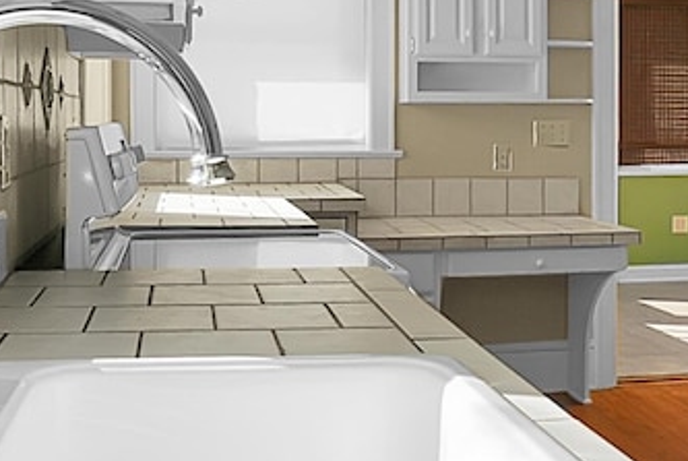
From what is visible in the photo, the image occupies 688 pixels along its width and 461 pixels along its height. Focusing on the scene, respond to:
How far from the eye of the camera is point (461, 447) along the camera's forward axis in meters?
1.21

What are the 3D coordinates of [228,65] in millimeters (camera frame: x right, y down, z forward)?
(-456, -654, 4970)

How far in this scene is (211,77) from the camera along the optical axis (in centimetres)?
497

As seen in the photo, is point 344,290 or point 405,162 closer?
point 344,290

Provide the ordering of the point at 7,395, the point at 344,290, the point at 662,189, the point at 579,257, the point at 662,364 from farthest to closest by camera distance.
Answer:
1. the point at 662,189
2. the point at 662,364
3. the point at 579,257
4. the point at 344,290
5. the point at 7,395

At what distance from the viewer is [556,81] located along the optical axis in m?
5.09

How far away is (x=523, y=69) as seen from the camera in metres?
5.04

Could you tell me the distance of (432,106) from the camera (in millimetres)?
5047

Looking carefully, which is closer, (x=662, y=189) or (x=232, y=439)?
(x=232, y=439)

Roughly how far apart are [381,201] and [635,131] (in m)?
3.87

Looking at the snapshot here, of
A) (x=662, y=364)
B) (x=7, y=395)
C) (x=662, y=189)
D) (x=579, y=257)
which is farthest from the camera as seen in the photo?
(x=662, y=189)

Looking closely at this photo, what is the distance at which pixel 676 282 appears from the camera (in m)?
8.35

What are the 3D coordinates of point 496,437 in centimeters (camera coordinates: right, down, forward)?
(13, 18, 108)

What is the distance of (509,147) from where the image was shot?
5.11m

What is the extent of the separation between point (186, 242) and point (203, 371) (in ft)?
5.47

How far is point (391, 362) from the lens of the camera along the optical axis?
1362 millimetres

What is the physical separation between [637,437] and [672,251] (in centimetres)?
425

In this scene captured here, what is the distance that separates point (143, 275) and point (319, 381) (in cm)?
91

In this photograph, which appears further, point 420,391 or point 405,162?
point 405,162

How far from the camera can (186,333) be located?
1.58 meters

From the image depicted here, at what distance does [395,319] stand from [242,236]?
1417 mm

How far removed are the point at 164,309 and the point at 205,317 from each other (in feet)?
0.34

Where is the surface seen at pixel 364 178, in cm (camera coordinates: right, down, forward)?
(8, -21, 503)
